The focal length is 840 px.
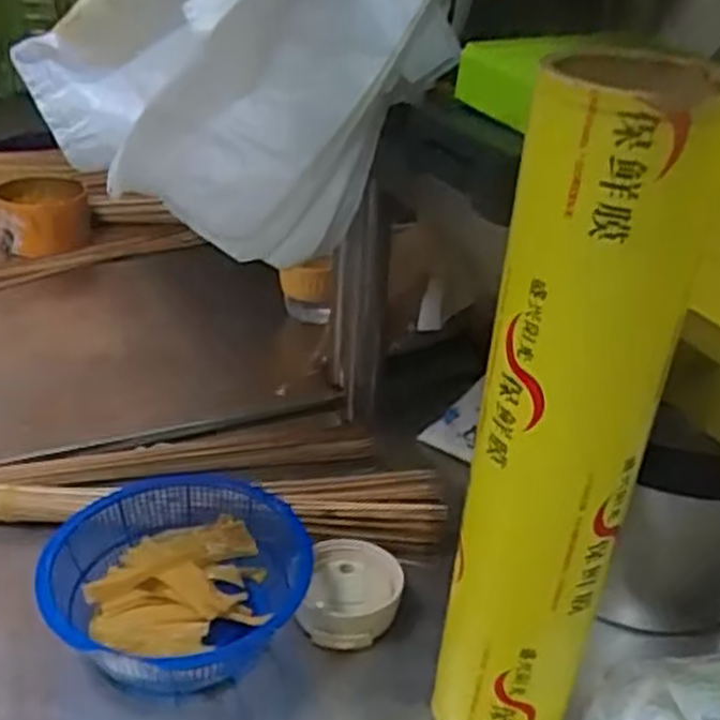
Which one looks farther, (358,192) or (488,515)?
(358,192)

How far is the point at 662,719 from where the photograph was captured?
502 millimetres

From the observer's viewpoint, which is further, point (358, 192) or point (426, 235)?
point (426, 235)

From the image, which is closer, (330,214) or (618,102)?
(618,102)

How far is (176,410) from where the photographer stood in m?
0.92

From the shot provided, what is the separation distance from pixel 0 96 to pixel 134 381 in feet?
3.21

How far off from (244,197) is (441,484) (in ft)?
1.00

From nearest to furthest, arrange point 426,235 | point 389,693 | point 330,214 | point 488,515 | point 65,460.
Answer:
point 488,515
point 389,693
point 330,214
point 65,460
point 426,235

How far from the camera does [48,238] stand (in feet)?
3.58

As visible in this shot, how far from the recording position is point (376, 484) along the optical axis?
2.362 ft

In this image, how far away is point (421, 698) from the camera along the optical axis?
22.14 inches

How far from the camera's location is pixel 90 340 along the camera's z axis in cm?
93.1

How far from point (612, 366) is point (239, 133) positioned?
310 millimetres

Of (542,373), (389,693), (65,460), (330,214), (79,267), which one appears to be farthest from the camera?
(79,267)

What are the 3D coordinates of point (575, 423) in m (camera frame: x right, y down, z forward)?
(0.101, 0.030, 0.394)

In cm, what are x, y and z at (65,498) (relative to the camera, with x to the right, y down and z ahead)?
(-24.1, 11.4, 69.1)

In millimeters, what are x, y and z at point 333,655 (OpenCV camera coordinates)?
(-19, 211, 598)

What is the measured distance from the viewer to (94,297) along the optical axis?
989 millimetres

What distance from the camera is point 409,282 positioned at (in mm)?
893

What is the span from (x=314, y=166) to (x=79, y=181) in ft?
2.08

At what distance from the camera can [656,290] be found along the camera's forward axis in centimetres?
36.1

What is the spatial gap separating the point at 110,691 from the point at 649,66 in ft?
1.62

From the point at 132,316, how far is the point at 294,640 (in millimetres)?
463
